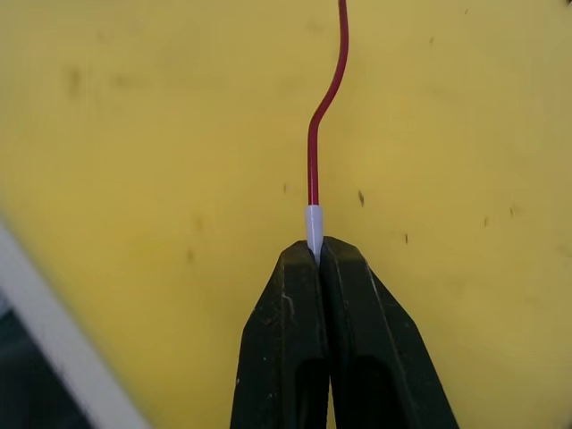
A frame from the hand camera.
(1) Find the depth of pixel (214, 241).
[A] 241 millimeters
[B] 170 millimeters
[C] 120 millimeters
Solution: [C] 120 millimeters
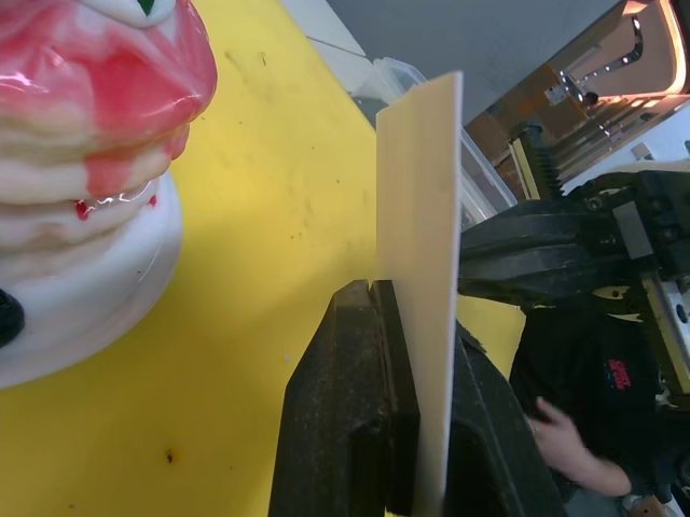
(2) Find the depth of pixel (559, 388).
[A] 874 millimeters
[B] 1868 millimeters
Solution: [A] 874 millimeters
